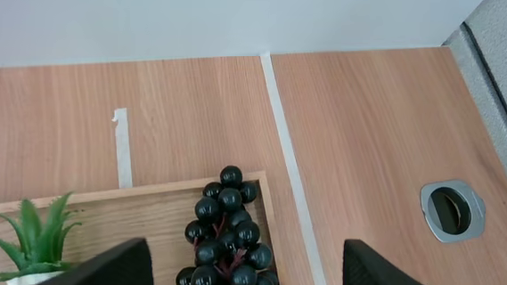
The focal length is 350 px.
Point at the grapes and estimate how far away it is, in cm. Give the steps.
Location: (229, 264)
Edge pixels: (176, 276), (270, 249)
Size in the image = √((270 − 176)² + (276 − 249)²) = 98 px
Real size ≈ 7.6 cm
Depth = focal length × real size / size in the image = 350 × 7.6 / 98 = 27.1 cm
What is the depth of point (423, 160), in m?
0.41
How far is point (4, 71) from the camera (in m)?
0.34
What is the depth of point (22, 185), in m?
0.31
